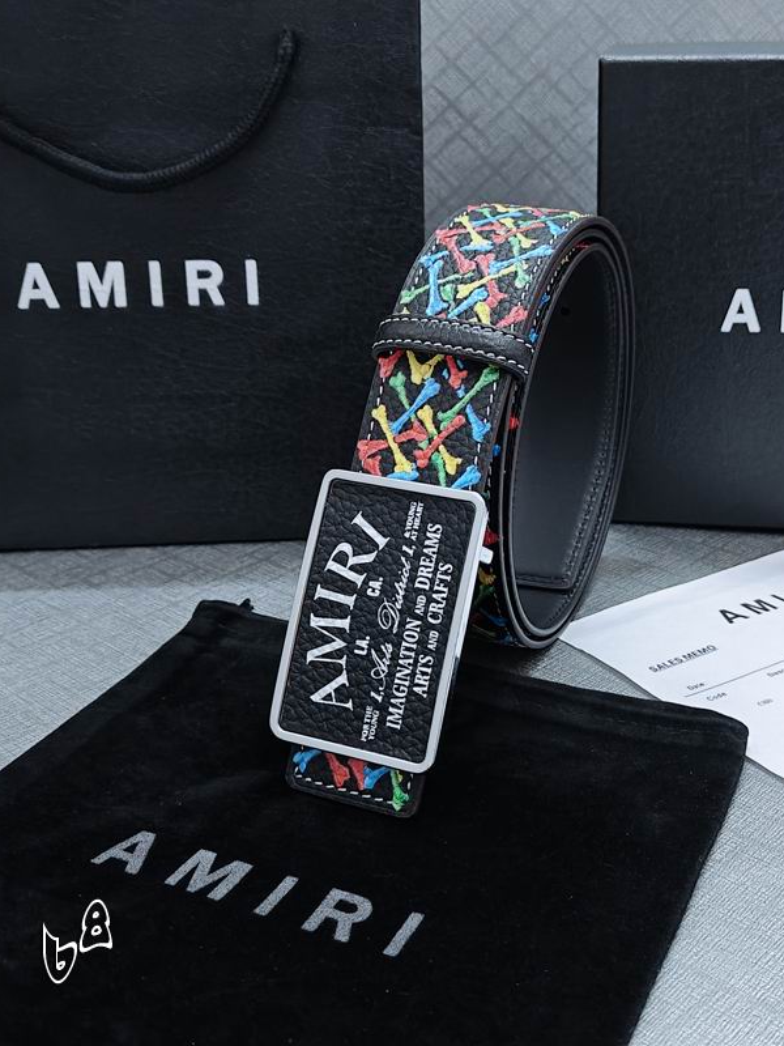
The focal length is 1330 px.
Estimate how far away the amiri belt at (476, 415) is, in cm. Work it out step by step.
Edges: (534, 208), (410, 815)
Physical size ≈ 18.8 cm
Size in the image = √((534 − 410)² + (815 − 208)²) = 620 px
Depth = focal length × physical size ÷ size in the image = 1330 × 18.8 ÷ 620 = 40.3 cm
